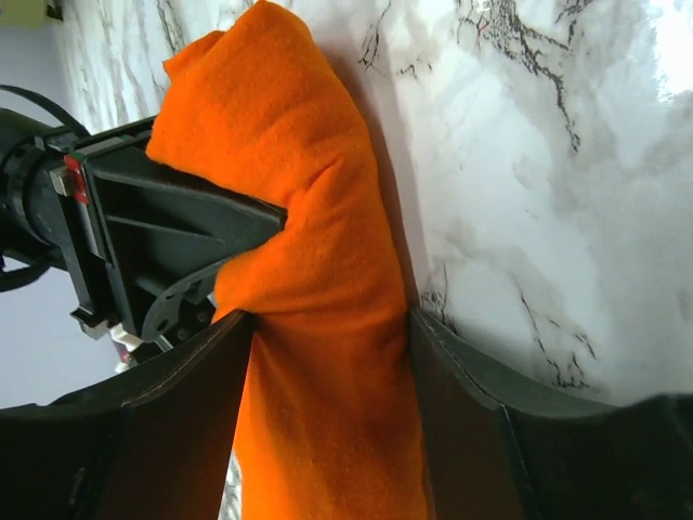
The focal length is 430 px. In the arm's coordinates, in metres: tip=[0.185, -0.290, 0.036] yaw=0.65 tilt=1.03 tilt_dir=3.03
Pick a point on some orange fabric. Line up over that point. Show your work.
Orange fabric: pixel (258, 118)
Spot straight below the gripper: (331, 318)
Error right in the image ~ -0.011 m
Error up in the image ~ 0.066 m
Image right, in the arm's axes = (cos(yaw), sin(yaw)) = (cos(0.65), sin(0.65)) = (0.796, 0.605)
Image up, in the arm's axes = (-sin(yaw), cos(yaw)) = (-0.605, 0.796)
Move = error right * image right + error up * image up = -0.011 * (0.796, 0.605) + 0.066 * (-0.605, 0.796) = (-0.049, 0.046) m
New position = tip + move = (0.185, -0.290) + (-0.049, 0.046) = (0.136, -0.244) m
Distance to move = sqrt((-0.049)**2 + 0.046**2) = 0.067 m
Lined up before moving (within 0.02 m)? 0.067 >= 0.02, so no
